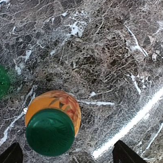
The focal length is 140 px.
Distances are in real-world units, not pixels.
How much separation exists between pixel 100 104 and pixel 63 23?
150mm

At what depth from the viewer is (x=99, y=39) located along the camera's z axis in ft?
0.755

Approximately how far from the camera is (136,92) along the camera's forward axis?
0.780 feet

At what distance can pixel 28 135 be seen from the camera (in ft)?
0.317

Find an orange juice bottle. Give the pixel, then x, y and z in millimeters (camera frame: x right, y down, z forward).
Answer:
(62, 104), at (-18, 22, 130)

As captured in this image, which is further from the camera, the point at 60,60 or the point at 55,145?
the point at 60,60

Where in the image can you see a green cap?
[50,131]

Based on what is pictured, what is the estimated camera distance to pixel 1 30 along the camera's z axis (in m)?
0.205

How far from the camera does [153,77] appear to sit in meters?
0.244

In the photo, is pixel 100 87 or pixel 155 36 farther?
pixel 155 36

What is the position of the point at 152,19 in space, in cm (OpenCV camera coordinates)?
(15.5, -12.8, 25.0)

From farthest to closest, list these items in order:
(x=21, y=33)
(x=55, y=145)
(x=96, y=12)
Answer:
(x=96, y=12), (x=21, y=33), (x=55, y=145)

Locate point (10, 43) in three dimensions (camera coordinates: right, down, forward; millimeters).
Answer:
(-119, -64, 207)

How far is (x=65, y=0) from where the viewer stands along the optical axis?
0.733 ft

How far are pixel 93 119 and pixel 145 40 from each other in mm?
178

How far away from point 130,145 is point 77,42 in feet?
0.690

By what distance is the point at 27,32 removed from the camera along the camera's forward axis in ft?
0.696

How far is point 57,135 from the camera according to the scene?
0.100 meters
